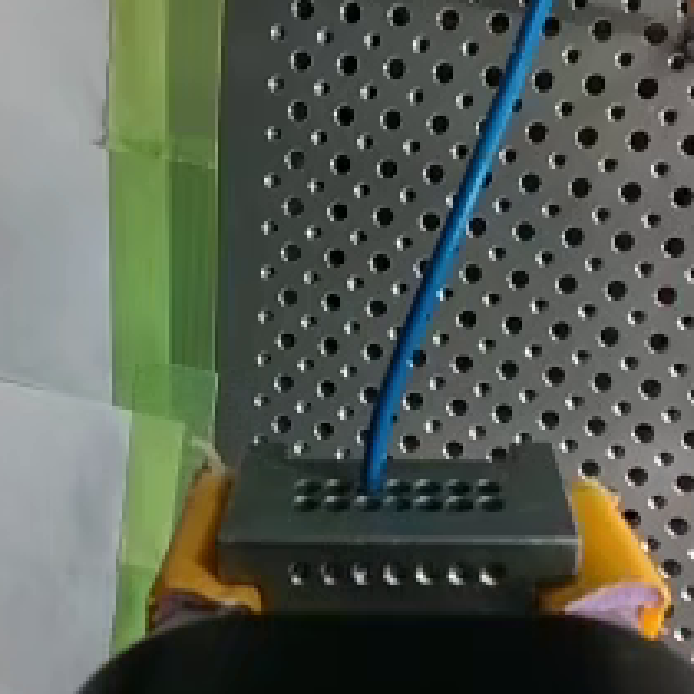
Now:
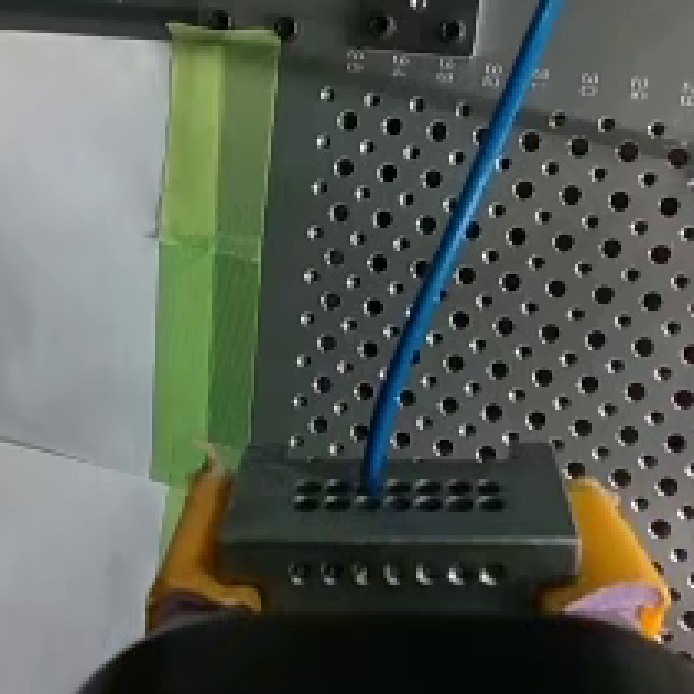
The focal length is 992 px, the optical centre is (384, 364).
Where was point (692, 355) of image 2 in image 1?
[674, 247]
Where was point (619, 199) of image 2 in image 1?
[594, 83]
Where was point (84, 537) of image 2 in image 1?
[45, 467]
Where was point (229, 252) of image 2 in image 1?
[183, 159]
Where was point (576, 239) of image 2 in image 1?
[550, 128]
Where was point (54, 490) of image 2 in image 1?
[11, 420]
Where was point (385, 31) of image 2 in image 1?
out of view
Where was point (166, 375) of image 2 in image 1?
[123, 292]
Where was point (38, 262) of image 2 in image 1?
out of view
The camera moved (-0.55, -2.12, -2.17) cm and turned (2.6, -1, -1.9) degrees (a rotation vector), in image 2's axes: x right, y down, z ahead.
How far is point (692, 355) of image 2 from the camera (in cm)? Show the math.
Match in image 1: (674, 247)
Lens distortion: small
Without the rotation = (674, 247) rotated by (-2.6, 1, 1.9) degrees = (695, 302)
Shift in y = 302 - 355 = -53 px
Pixels from centre = 302 - 364 = -62 px
Depth = (focal length · move down - pixels from centre · move ahead) / shift = (992 · (-2.12) - (-62) · (-2.17)) / (-53) = (-2103.04 - 134.54) / (-53) = -2237.58 / (-53) = 42.2 cm
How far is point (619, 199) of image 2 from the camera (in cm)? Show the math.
Match in image 1: (594, 83)
Lens distortion: small
Without the rotation = (594, 83) rotated by (-2.6, 1, 1.9) degrees = (618, 137)
Shift in y = 137 - 199 = -62 px
Pixels from centre = 137 - 364 = -227 px
Depth = (focal length · move down - pixels from centre · move ahead) / shift = (992 · (-2.12) - (-227) · (-2.17)) / (-62) = (-2103.04 - 492.59) / (-62) = -2595.63 / (-62) = 41.9 cm
